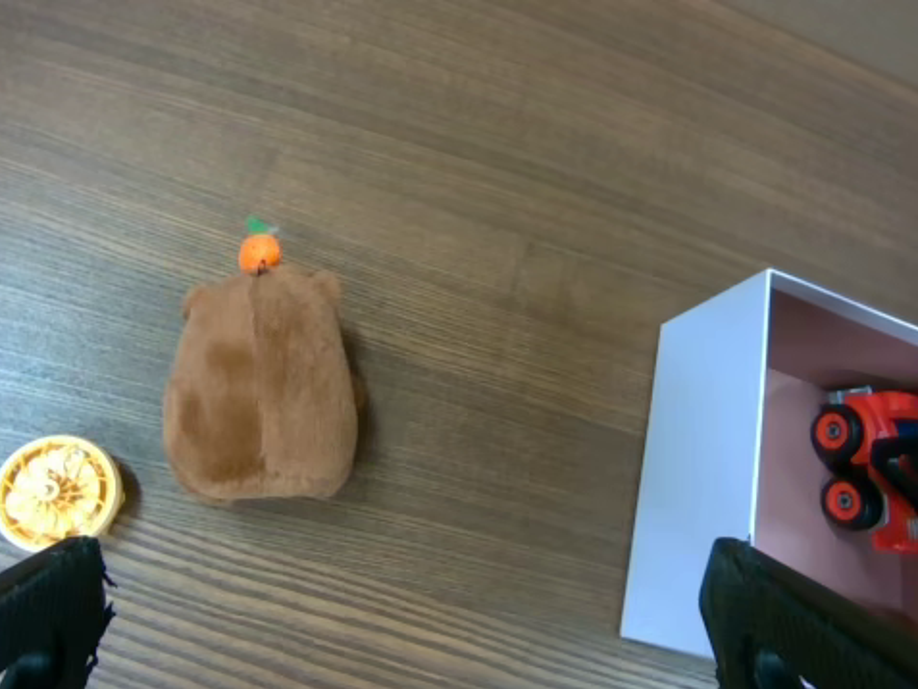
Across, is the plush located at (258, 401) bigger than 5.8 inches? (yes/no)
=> no
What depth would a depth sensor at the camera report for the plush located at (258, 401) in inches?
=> roughly 9.9 inches
